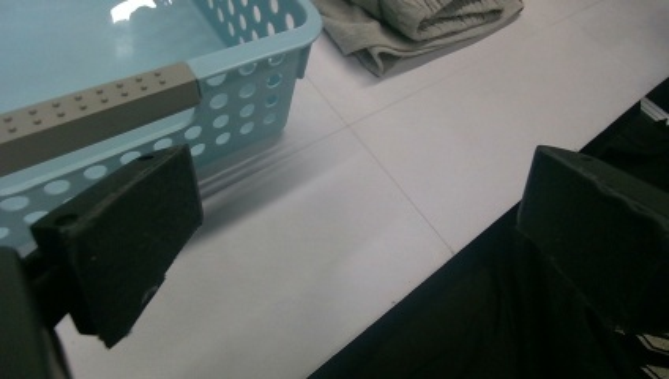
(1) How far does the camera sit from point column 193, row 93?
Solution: About 12.8 cm.
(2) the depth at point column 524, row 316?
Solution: About 25.7 cm.
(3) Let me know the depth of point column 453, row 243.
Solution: About 20.8 cm.
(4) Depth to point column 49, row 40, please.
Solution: About 21.5 cm.
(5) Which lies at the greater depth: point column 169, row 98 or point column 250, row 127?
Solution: Point column 250, row 127.
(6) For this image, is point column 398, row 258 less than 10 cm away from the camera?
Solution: No.
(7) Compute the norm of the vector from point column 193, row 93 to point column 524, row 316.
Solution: About 26.9 cm.
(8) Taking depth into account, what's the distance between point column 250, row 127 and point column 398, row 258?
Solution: About 11.2 cm.
